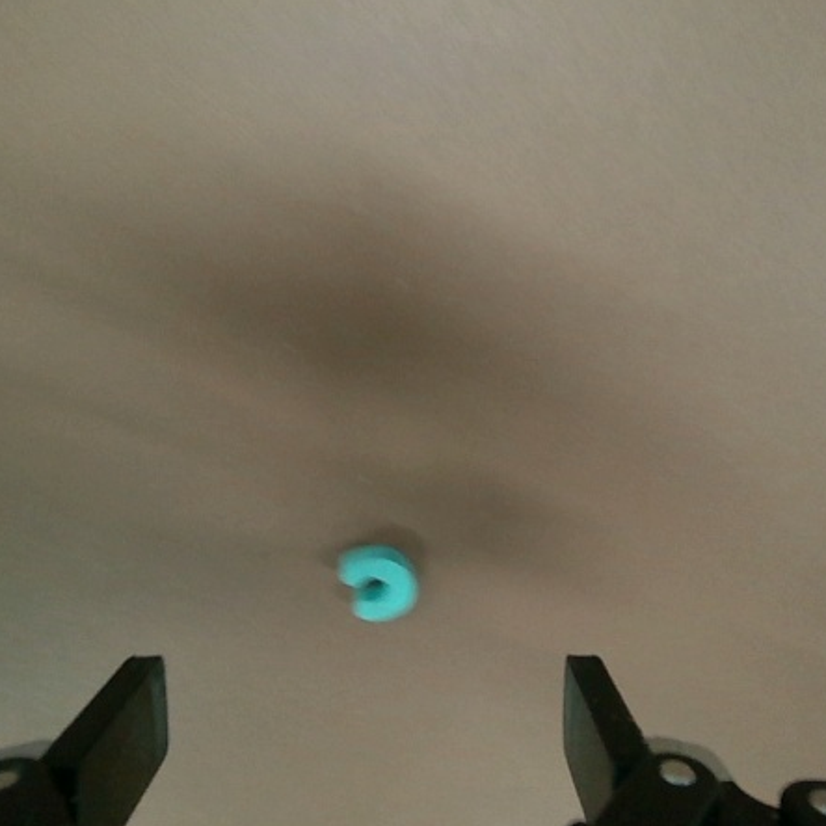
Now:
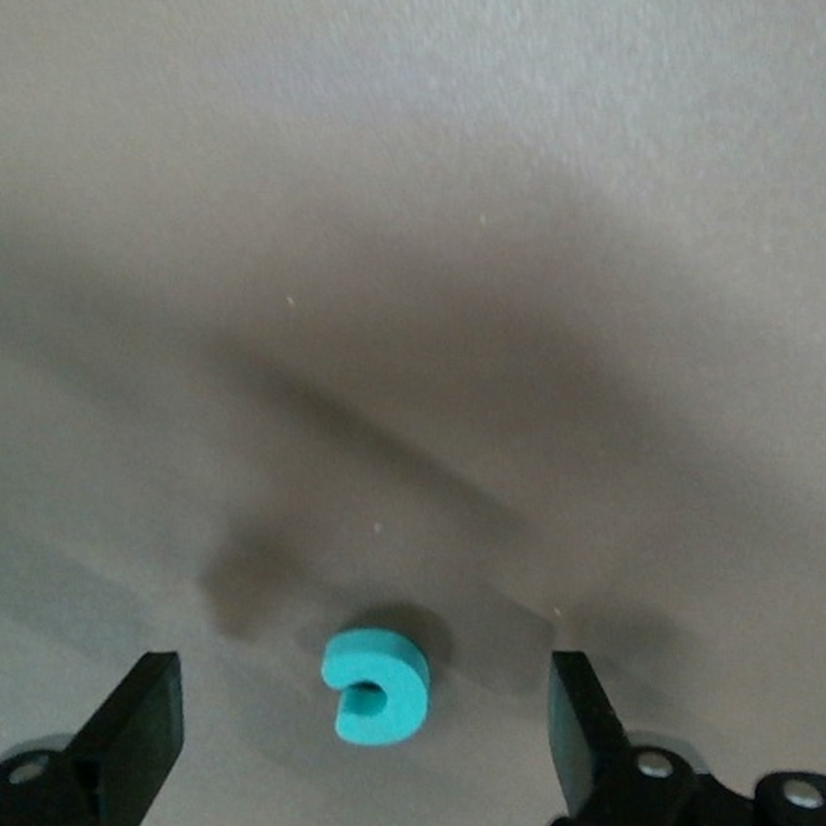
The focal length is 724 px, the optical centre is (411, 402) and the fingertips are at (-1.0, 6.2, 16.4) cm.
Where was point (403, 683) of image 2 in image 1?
[400, 577]
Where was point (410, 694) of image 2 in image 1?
[405, 584]
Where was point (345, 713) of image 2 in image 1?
[360, 601]
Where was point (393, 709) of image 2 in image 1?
[394, 595]
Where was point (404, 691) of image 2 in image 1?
[401, 582]
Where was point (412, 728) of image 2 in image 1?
[409, 605]
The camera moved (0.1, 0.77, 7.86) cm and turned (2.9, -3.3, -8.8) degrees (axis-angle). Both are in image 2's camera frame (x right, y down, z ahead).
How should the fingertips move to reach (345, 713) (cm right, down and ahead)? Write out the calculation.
Same point in image 1: (360, 601)
Lens distortion: small
Without the rotation = (360, 601) rotated by (-2.9, 3.3, 8.8) degrees = (368, 633)
Disparity in y = 633 - 713 = -80 px
Pixels from centre = 633 - 402 = 231 px
Depth = (focal length × move down - pixels from centre × move ahead) / disparity = (724 × 0.77 - 231 × 7.86) / (-80) = (557.48 - 1815.66) / (-80) = -1258.18 / (-80) = 15.7 cm
Right of the camera = (x - centre x) × depth / focal length = (345 - 411) × 15.7 / 724 = -1.4 cm
Down from the camera = (y - centre y) × depth / focal length = (713 - 402) × 15.7 / 724 = 6.7 cm
From the fingertips = (right, down, depth) - fingertips = (-1.4, 6.7, 15.7) - (-1.0, 6.2, 16.4) = (-0.4, 0.5, -0.7) cm
Between the fingers? yes
